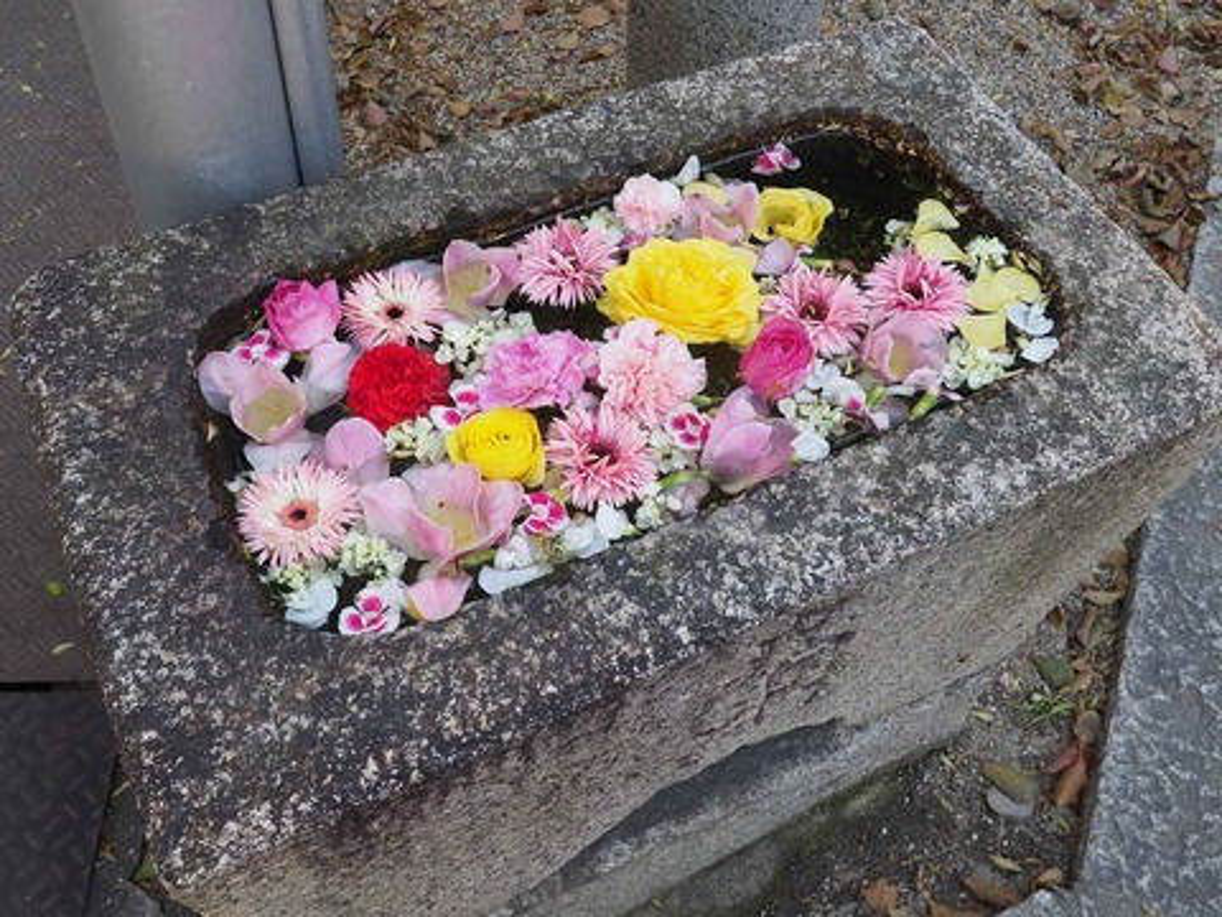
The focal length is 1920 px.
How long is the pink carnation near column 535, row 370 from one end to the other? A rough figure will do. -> 6 cm
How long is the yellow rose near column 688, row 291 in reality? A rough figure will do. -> 8 cm
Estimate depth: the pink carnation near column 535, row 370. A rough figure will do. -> 102 cm
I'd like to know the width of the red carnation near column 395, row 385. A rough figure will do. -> 5 cm
